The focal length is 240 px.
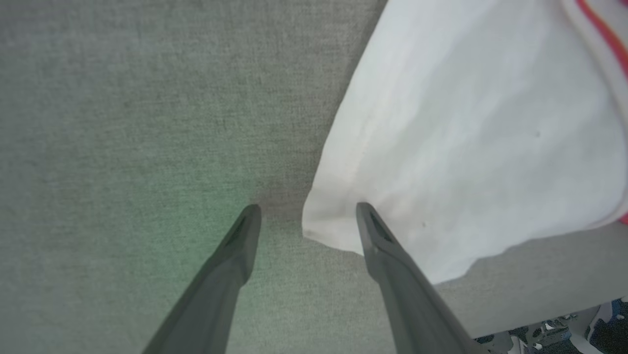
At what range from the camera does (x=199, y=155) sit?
9.6cm

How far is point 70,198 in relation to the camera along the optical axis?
9.6cm

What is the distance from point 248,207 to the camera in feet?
0.317

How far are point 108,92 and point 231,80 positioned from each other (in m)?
0.046

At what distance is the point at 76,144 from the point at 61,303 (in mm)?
88

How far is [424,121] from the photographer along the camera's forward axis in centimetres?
9.9

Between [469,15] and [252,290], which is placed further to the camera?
[252,290]

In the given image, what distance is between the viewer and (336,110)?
0.097 meters

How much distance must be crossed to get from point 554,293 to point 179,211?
8.98 inches

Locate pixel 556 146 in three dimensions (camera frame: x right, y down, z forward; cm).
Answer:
(11.7, -1.1, 11.0)

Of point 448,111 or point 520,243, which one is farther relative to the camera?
point 520,243

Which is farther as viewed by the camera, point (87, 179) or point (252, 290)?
point (252, 290)

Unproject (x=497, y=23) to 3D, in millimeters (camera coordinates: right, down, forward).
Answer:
(74, -58, 93)

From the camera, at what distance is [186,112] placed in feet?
0.299

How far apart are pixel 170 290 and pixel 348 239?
0.293 ft

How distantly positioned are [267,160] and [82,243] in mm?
92

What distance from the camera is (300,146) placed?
3.92 inches

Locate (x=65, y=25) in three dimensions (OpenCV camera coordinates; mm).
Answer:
(-89, -52, 81)

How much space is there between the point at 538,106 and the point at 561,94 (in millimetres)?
13

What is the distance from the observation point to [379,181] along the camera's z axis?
0.345 ft

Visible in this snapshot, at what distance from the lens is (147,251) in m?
0.106
